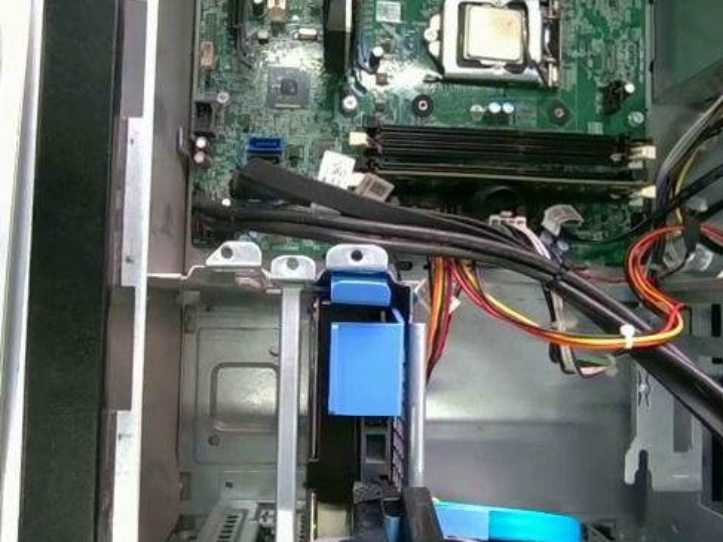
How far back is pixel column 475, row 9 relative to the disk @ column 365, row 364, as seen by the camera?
15.0 cm
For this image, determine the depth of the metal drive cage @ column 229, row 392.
31.0 cm
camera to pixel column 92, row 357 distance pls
14.2 cm
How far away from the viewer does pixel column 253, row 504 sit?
30.4 cm
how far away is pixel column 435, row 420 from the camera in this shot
32.0 cm
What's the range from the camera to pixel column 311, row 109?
31.1 cm
